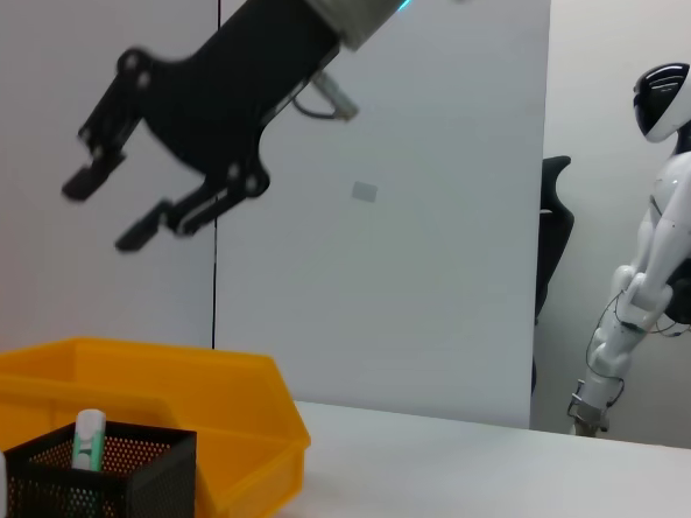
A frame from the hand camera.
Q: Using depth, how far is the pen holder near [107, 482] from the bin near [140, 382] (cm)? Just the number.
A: 25.2
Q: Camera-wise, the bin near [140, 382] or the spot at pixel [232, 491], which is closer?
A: spot at pixel [232, 491]
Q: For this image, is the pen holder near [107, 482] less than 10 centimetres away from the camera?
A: Nope.
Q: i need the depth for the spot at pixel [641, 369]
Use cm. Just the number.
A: 226.3
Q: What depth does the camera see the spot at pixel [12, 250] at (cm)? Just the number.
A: 59.6
